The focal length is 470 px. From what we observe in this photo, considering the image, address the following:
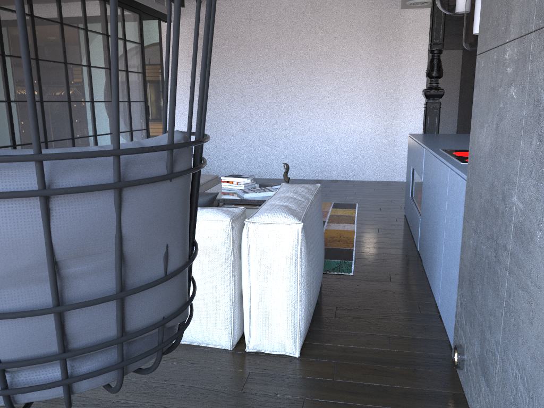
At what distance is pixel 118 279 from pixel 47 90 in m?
4.23

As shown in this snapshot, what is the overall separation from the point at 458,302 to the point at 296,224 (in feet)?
2.61

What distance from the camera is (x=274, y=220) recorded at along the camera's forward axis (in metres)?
2.10

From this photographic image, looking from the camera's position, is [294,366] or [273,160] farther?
[273,160]

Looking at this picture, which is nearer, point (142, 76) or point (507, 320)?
point (507, 320)

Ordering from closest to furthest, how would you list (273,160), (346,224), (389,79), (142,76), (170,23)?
(170,23) < (346,224) < (142,76) < (389,79) < (273,160)

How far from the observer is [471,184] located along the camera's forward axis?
1.91 m

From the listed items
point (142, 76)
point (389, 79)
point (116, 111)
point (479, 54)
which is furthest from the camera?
point (389, 79)

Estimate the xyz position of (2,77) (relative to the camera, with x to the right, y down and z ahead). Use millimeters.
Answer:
(-2237, -1079, 3916)

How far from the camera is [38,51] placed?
14.2 ft

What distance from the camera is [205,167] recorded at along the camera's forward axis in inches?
298

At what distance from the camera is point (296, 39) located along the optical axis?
688 cm

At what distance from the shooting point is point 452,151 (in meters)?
3.04

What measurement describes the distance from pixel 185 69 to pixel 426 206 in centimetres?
515

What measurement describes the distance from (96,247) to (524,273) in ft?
3.54

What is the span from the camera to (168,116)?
24.6 ft

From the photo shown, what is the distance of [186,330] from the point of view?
228 cm

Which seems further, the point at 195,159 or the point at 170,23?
the point at 170,23

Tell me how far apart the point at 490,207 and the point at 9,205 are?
4.77 feet

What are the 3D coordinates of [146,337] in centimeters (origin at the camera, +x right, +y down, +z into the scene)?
(-27, 28, 102)

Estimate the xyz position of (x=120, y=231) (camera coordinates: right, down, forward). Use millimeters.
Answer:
(-272, 45, 849)

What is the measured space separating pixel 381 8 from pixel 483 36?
5281mm

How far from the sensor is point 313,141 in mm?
7158
